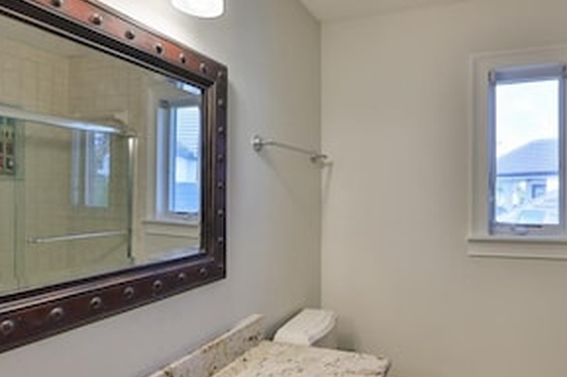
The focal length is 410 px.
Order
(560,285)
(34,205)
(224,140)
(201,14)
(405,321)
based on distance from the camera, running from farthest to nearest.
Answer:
(405,321) → (560,285) → (224,140) → (201,14) → (34,205)

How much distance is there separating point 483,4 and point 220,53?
1.40m

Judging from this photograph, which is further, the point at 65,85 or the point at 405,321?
the point at 405,321

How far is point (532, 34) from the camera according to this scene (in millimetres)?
1886

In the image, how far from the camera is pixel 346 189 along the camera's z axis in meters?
2.29

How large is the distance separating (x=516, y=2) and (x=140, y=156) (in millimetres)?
1892

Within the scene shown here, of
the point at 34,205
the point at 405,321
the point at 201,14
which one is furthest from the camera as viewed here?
the point at 405,321

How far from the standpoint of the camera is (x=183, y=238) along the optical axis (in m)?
1.34

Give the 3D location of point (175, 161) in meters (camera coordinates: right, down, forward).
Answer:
(-0.30, -0.08, 1.32)

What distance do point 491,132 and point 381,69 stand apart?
0.67 metres

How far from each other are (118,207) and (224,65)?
634mm

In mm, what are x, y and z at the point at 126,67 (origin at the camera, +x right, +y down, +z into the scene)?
(-382, -309, 1148)

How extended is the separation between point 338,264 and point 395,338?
19.9 inches

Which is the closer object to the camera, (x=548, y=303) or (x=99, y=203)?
(x=99, y=203)

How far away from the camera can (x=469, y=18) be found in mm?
2010

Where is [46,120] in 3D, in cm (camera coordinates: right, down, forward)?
(-49, -14, 97)

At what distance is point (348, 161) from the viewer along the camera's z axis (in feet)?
7.50

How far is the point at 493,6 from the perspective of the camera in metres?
1.96

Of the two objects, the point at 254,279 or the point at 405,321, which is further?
the point at 405,321

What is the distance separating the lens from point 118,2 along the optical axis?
3.69 ft

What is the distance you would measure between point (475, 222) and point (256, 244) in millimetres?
1124

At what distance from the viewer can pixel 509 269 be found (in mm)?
1910

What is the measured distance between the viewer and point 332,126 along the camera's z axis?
7.63 ft
